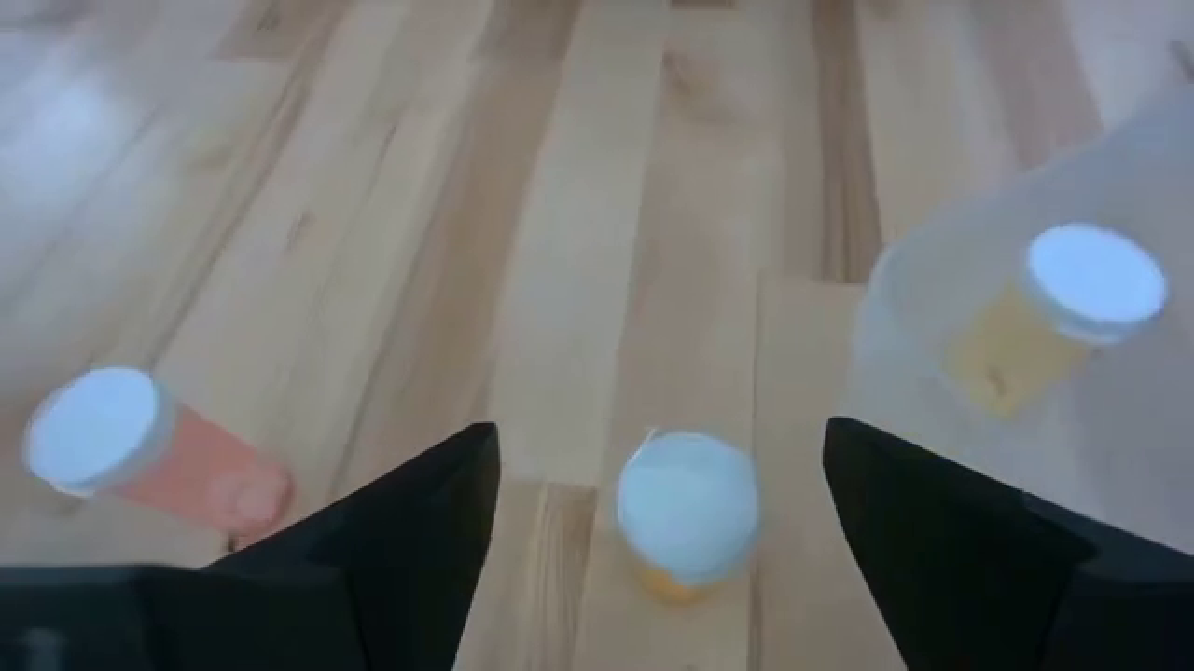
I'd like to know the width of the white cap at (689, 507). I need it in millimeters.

25 mm.

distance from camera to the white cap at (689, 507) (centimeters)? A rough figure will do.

11 cm.

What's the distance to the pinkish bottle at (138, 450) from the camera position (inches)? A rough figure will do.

5 in.

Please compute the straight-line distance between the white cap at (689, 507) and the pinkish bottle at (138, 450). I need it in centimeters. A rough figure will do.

11 cm.

